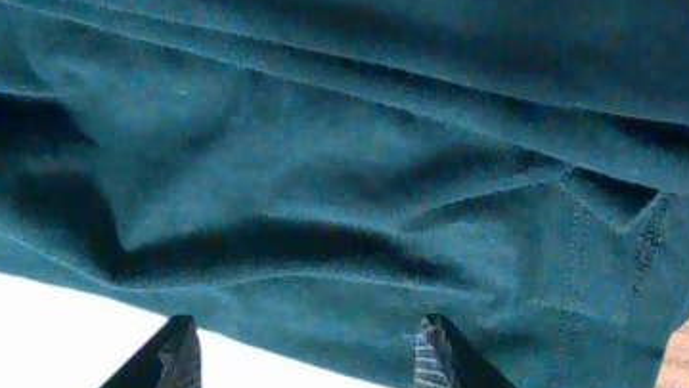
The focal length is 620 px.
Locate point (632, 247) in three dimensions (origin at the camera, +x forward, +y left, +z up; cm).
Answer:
(14.8, -6.6, -1.2)

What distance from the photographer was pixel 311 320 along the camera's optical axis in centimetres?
17.1

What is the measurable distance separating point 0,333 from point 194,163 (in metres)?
0.11

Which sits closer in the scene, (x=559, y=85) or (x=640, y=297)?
(x=559, y=85)

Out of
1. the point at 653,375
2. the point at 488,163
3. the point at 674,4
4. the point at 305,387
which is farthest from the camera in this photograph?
the point at 305,387

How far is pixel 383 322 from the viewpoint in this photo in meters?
0.17

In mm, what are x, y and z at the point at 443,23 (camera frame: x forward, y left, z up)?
(120, -19, 33)

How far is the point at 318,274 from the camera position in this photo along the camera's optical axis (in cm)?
15.5

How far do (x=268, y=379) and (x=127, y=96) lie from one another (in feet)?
0.34

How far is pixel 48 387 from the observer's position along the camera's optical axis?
215 mm

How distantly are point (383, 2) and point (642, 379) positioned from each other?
123 millimetres

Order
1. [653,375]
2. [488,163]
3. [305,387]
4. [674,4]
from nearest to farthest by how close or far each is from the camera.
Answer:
1. [674,4]
2. [488,163]
3. [653,375]
4. [305,387]

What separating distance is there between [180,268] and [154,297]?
0.02 metres

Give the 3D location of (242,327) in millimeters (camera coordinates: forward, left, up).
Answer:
(176, 29, -37)

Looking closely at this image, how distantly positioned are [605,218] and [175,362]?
0.10m

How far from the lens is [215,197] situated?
150 mm

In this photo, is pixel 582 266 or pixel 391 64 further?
pixel 582 266

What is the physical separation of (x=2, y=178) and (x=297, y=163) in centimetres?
7.3

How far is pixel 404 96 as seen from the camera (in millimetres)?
127

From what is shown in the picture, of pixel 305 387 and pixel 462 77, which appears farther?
pixel 305 387

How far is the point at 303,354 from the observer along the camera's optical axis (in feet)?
0.59

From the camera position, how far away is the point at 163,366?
3.04 inches

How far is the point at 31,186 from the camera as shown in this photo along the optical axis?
0.15 m
